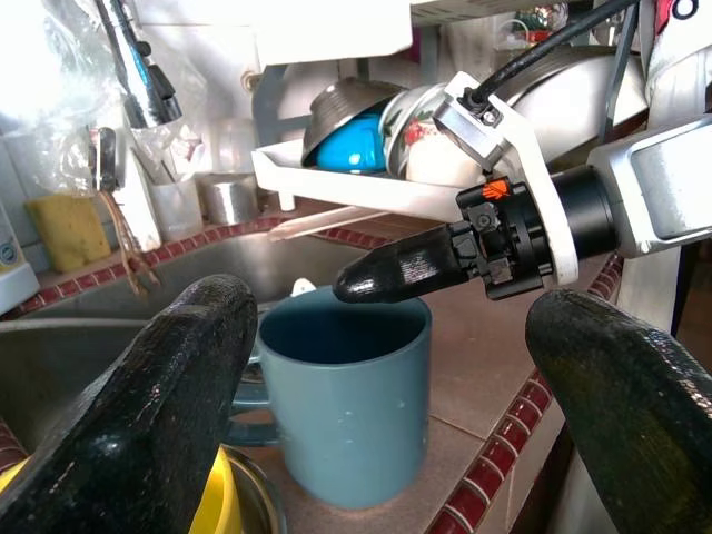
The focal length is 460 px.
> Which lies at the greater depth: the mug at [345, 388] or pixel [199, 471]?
The mug at [345, 388].
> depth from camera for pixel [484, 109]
21.4 centimeters.
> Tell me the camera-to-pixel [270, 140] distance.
71.9 centimeters.
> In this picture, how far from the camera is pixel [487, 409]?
28.7 centimeters.
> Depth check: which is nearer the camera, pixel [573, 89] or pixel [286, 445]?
Pixel [286, 445].
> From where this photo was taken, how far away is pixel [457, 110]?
21.7 centimeters.
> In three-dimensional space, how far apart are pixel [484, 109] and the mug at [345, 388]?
14.5 centimeters.
